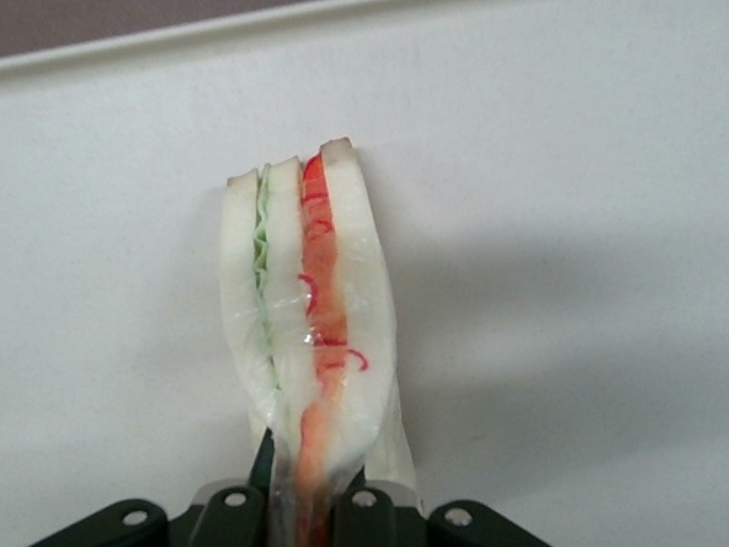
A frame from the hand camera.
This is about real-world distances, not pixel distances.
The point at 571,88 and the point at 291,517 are 178 mm apart.
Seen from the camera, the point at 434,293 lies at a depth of 222 mm.
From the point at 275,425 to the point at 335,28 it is 145 mm.
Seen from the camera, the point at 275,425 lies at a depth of 136 mm.
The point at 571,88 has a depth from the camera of 212 mm.
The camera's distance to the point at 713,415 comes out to 233 mm.
